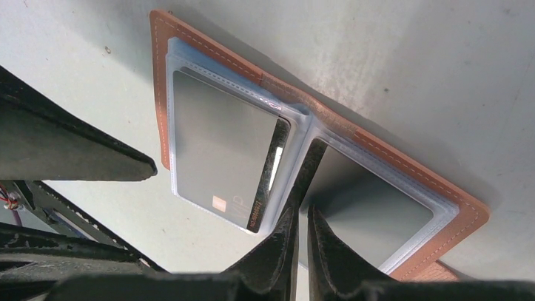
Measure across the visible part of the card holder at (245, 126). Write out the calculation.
True size ≈ 15.6 cm
Opposite edges: (155, 94), (437, 257)
Size in the image = sqrt((437 - 155)^2 + (257 - 94)^2) = 326 px
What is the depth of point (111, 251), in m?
0.124
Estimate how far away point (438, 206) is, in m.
0.118
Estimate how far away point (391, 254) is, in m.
0.142
